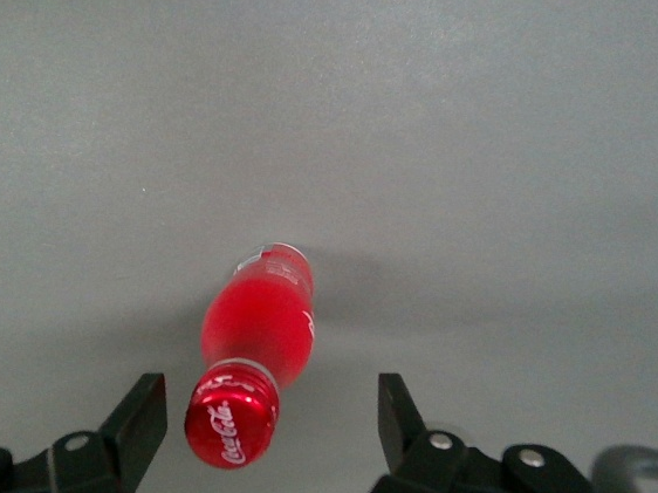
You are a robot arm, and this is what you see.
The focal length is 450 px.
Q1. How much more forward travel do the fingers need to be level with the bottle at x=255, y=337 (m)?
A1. It's 0.009 m.

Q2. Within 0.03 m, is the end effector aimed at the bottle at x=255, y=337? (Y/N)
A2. Y

